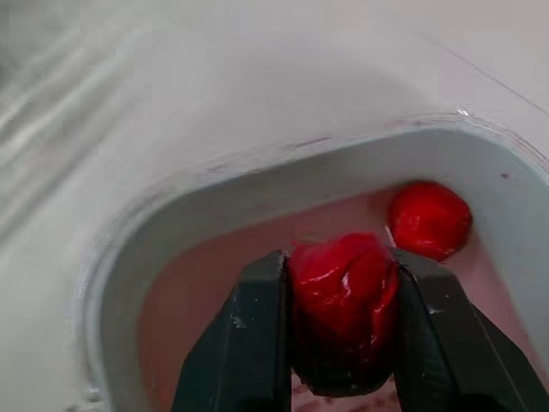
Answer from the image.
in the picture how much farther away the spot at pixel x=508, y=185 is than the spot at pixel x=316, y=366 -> 5.1 cm
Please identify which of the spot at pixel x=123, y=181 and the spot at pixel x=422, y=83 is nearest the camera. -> The spot at pixel x=123, y=181
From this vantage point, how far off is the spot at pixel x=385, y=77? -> 22.1 cm
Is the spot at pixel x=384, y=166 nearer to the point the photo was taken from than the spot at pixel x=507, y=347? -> No
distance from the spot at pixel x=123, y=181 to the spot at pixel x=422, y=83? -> 15.2 cm
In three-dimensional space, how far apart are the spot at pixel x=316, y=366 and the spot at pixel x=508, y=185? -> 8.8 cm
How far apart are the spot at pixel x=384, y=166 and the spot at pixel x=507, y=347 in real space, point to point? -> 9.0 cm
